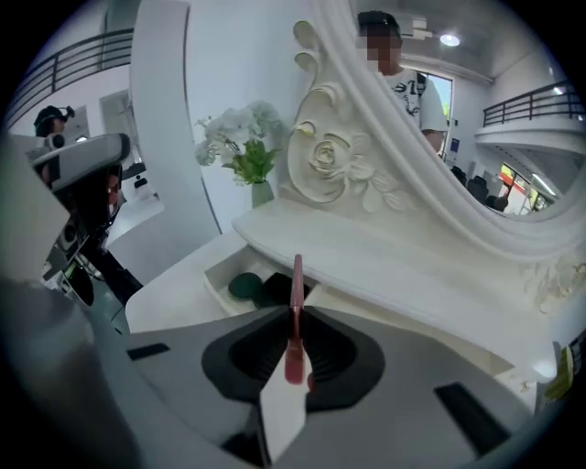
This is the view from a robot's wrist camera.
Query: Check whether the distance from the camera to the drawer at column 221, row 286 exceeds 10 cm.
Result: yes
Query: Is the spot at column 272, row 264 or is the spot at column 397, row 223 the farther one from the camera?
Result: the spot at column 272, row 264
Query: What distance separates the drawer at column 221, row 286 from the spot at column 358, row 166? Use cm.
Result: 28.3 cm
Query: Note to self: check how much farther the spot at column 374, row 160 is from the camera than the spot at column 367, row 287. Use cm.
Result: 2.8 cm
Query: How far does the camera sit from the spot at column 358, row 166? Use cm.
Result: 17.5 cm
